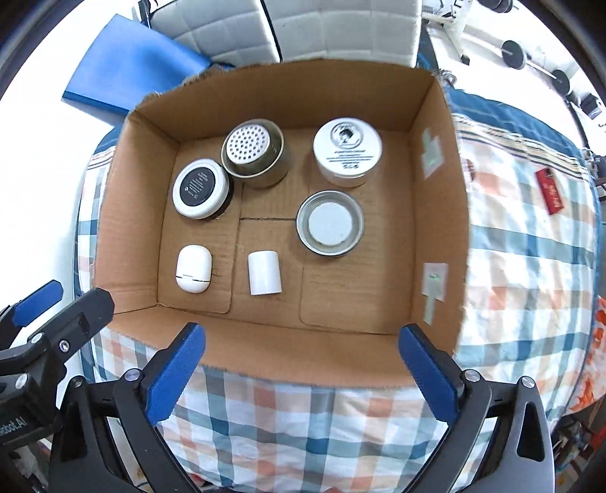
Input: Suppose the black-topped white jar at (200, 187) gets nudged to the left in the picture; would it end up more centred?
Output: no
Input: An instruction says 'move ___ from the metal lid to reach the black-topped white jar at (200, 187)' in the camera's view. Which word would make it wrong, right or left?
Output: right
Input: After applying np.flipud to the image, which would appear higher, the metal lid or the white cream jar at (347, 152)?
Output: the metal lid
